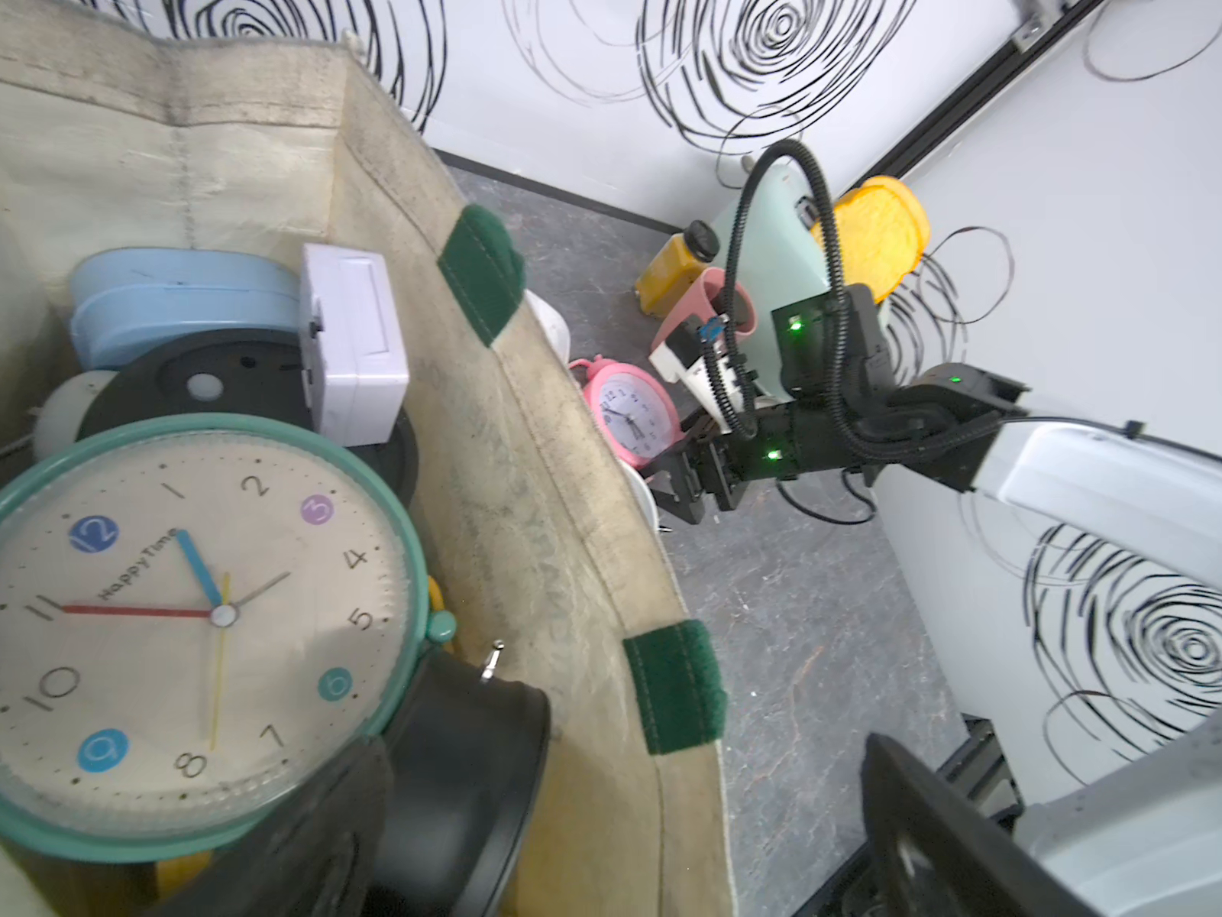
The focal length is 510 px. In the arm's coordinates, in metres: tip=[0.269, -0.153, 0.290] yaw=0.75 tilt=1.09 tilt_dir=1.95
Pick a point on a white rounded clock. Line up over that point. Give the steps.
White rounded clock: at (175, 625)
Going straight down, the gripper lands at: (468, 760)
Offset right in the picture: about -0.085 m
Offset up in the picture: about 0.035 m
Picture right, in the arm's axes = (cos(yaw), sin(yaw)) = (cos(0.75), sin(0.75)) = (0.732, 0.682)
Picture up, in the arm's axes = (-sin(yaw), cos(yaw)) = (-0.682, 0.732)
Move = offset right * picture right + offset up * picture up = -0.085 * (0.732, 0.682) + 0.035 * (-0.682, 0.732) = (-0.086, -0.032) m
Target = tip + move = (0.269, -0.153) + (-0.086, -0.032) = (0.183, -0.185) m
Distance to move = sqrt((-0.086)^2 + (-0.032)^2) = 0.092 m
Lined up already (within 0.02 m)? 0.092 >= 0.02, so no
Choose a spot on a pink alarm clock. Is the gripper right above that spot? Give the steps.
Pink alarm clock: at (633, 409)
Going straight down, the gripper lands at: (468, 760)
Offset right in the picture: about 0.167 m
Offset up in the picture: about 0.271 m
Picture right, in the arm's axes = (cos(yaw), sin(yaw)) = (cos(0.75), sin(0.75)) = (0.732, 0.682)
Picture up, in the arm's axes = (-sin(yaw), cos(yaw)) = (-0.682, 0.732)
Move = offset right * picture right + offset up * picture up = 0.167 * (0.732, 0.682) + 0.271 * (-0.682, 0.732) = (-0.063, 0.312) m
Target = tip + move = (0.269, -0.153) + (-0.063, 0.312) = (0.206, 0.159) m
Distance to move = sqrt((-0.063)^2 + 0.312^2) = 0.318 m
Lined up (within 0.02 m)? 0.318 >= 0.02, so no
